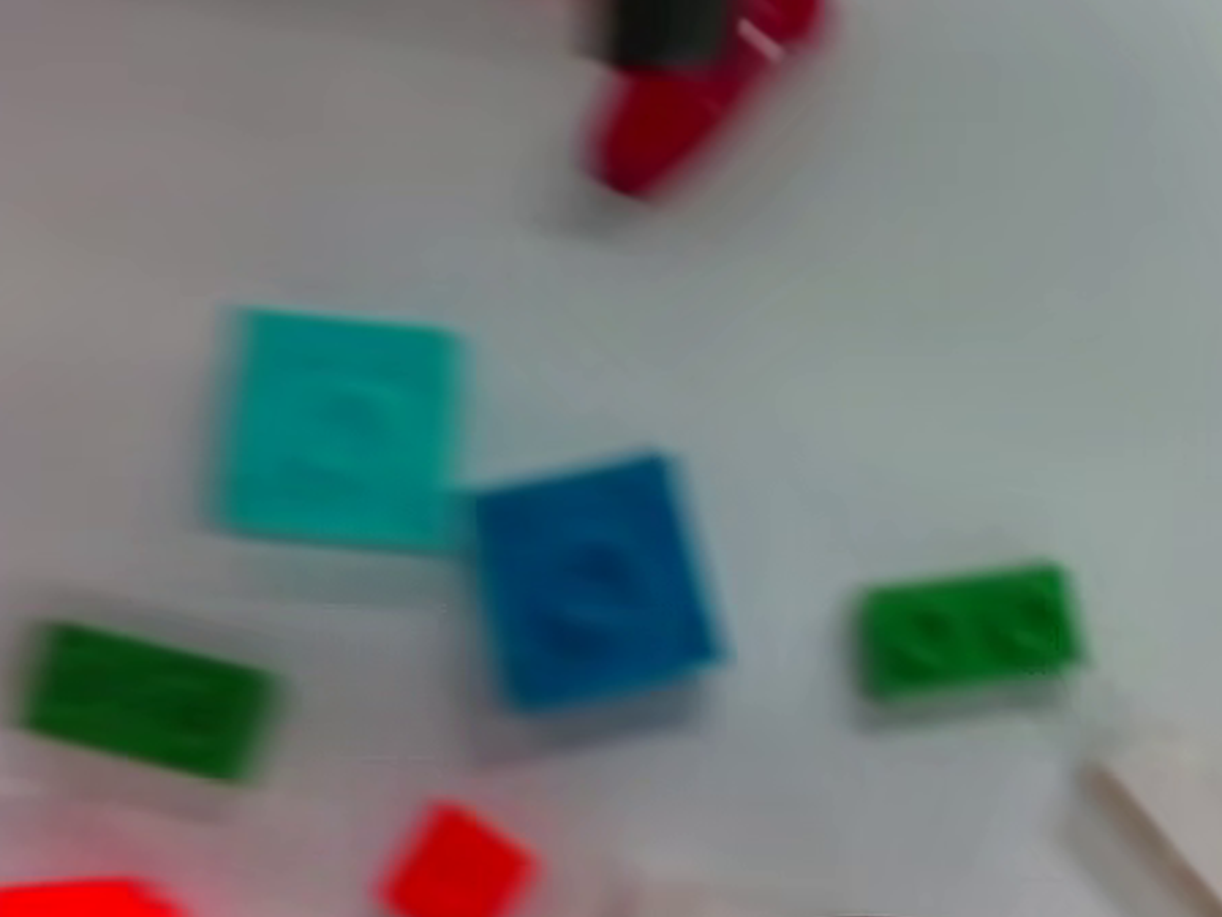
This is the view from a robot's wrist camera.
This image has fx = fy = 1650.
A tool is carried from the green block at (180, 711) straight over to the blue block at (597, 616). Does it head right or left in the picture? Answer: right
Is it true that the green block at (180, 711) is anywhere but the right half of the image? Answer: yes
